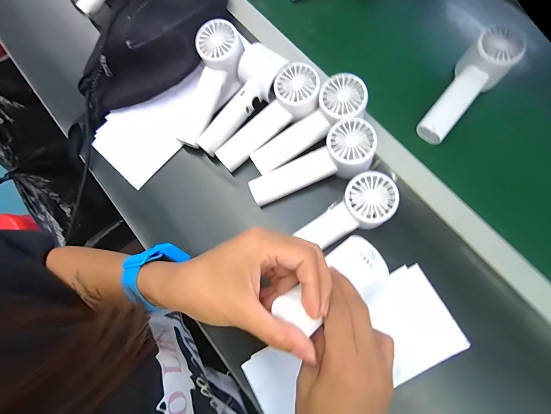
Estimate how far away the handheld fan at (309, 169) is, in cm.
35.0
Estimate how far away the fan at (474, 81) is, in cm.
37.0
